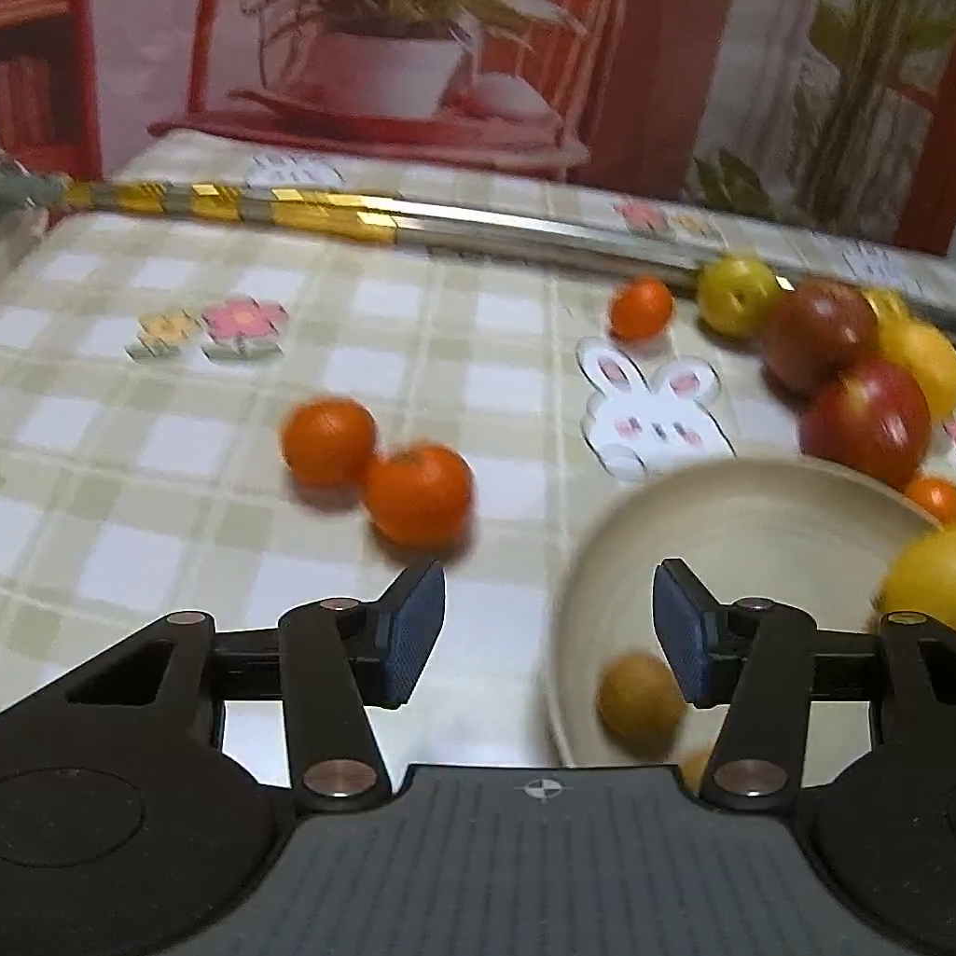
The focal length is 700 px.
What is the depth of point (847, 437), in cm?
28.1
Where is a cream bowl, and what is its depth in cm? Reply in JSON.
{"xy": [746, 514], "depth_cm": 27.4}
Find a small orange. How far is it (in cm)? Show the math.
Location: (641, 309)
Opposite edges: (609, 309), (672, 309)
Apparent size = 672 - 609 = 63 px
Real size ≈ 3.3 cm
Distance from the camera = focal length × real size / apparent size = 700 × 3.3 / 63 = 36.7 cm
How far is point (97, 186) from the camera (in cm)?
38.8
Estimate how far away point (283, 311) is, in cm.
34.1
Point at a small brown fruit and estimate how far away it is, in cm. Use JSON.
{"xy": [639, 700], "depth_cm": 18.9}
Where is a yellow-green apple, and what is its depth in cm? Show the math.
Location: (737, 295)
Opposite edges: (713, 334), (755, 258)
Apparent size = √((755 - 713)² + (334 - 258)²) = 87 px
Real size ≈ 5.0 cm
Distance from the camera = focal length × real size / apparent size = 700 × 5.0 / 87 = 40.2 cm
